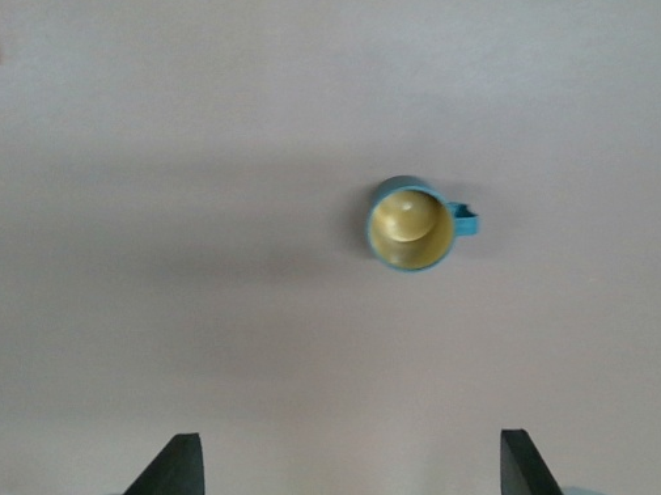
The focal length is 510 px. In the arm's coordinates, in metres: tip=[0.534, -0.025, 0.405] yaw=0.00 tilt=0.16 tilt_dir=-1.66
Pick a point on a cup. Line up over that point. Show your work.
Cup: pixel (412, 227)
Spot straight below the gripper: (376, 213)
Error right in the image ≈ 0.039 m
Error up in the image ≈ -0.019 m
Image right, in the arm's axes = (cos(yaw), sin(yaw)) = (cos(0.00), sin(0.00)) = (1.000, 0.000)
Image up, in the arm's axes = (-sin(yaw), cos(yaw)) = (0.000, 1.000)
Move = error right × image right + error up × image up = 0.039 × (1.000, 0.000) + (-0.019) × (0.000, 1.000) = (0.039, -0.019) m
New position = tip + move = (0.534, -0.025) + (0.039, -0.019) = (0.573, -0.044) m
Distance to move = √(0.039² + (-0.019)²) = 0.043 m
Lined up before moving (within 0.02 m)? 0.043 ≥ 0.02, so no
